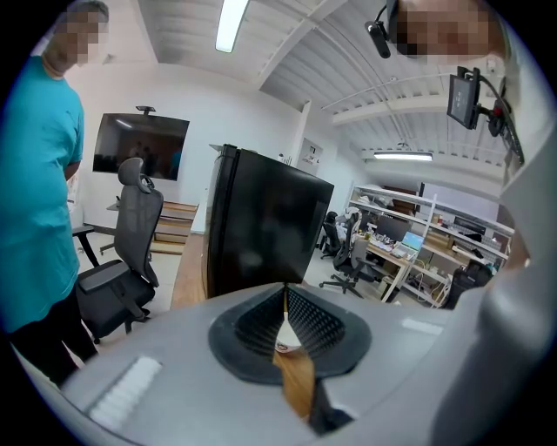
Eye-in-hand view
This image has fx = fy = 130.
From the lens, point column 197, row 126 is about 4.4 feet away.
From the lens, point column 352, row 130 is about 7.4 feet away.
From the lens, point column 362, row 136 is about 7.7 feet away.
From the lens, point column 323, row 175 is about 7.7 feet away.
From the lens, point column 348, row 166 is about 9.4 feet away.
